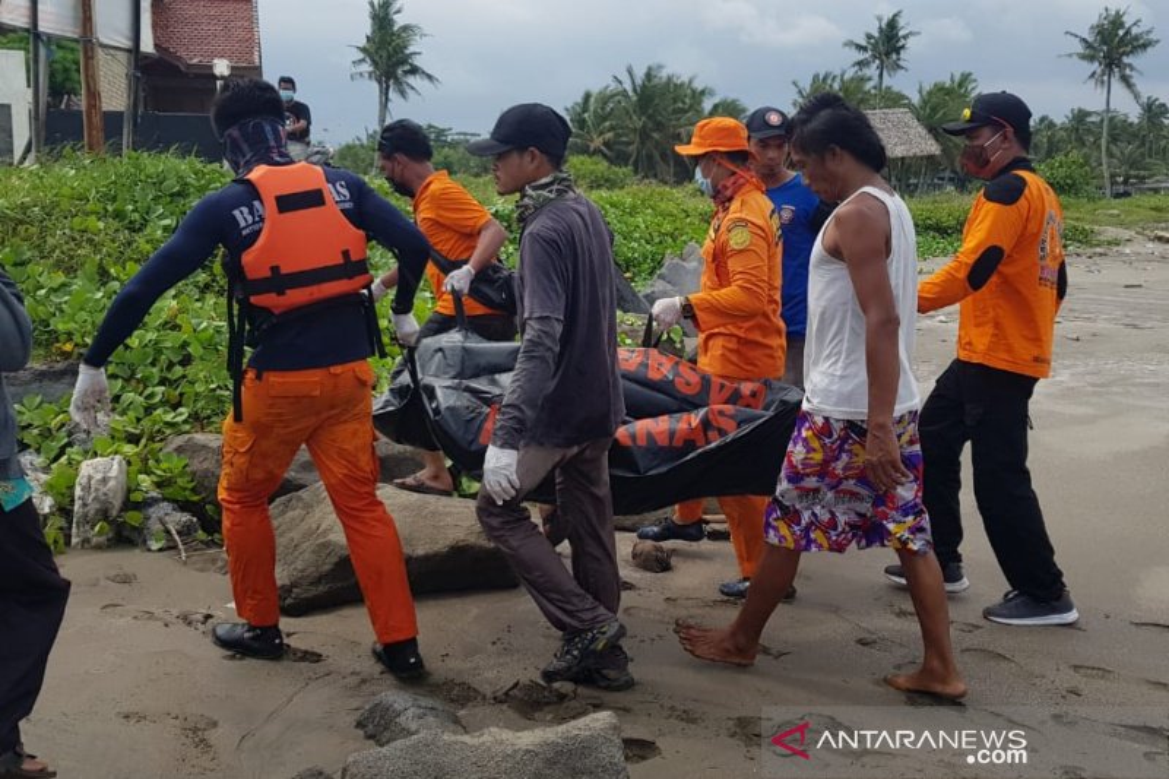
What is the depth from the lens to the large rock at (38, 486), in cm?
545.7
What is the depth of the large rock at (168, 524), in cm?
508.6
